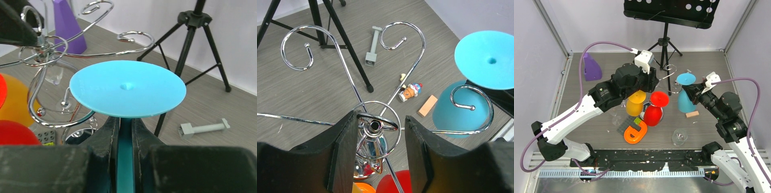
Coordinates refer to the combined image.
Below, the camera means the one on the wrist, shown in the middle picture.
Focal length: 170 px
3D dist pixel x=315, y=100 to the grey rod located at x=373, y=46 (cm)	24
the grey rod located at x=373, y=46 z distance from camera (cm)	56
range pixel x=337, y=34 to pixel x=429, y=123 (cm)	41
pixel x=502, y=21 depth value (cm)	56
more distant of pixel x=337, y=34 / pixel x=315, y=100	pixel x=337, y=34
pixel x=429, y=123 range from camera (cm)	53
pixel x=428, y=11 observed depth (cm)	69
